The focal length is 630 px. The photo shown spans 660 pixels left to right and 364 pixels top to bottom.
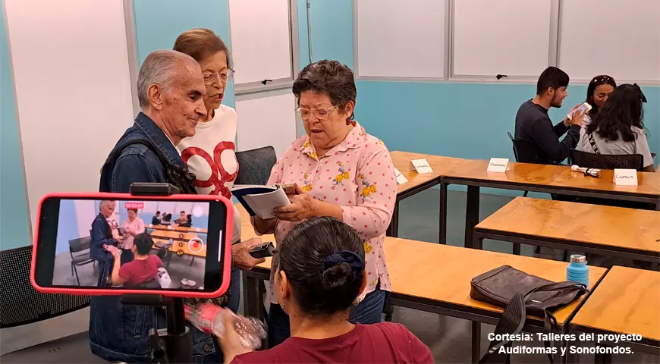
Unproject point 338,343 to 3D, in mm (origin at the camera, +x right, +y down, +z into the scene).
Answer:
(19, 349, 1361)

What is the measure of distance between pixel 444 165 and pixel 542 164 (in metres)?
0.78

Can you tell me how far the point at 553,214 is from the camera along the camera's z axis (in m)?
3.31

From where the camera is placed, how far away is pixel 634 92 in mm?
4242

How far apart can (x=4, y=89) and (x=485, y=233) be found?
2.74 metres

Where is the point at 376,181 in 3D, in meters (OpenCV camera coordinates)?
(0.15, 0.00, 1.98)

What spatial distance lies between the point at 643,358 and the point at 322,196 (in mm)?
1927

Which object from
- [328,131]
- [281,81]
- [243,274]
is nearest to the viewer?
[328,131]

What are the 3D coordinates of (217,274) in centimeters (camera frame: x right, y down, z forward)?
(-17, 14, 95)

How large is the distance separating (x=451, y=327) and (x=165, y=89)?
2474 millimetres

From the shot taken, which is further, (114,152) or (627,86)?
(627,86)

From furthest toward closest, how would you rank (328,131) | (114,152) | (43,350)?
(43,350)
(328,131)
(114,152)

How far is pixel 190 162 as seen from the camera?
2.06m

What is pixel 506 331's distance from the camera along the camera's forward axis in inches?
79.2

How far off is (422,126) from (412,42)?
0.93 m

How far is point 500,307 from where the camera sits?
84.0 inches

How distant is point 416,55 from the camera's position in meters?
6.98

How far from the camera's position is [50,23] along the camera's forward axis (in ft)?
12.3

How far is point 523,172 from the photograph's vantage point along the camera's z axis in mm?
4383

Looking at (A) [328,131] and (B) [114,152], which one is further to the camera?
(A) [328,131]

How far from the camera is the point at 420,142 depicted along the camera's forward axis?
714 centimetres

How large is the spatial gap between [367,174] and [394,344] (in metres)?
0.70

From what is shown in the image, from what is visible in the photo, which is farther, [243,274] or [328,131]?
[243,274]
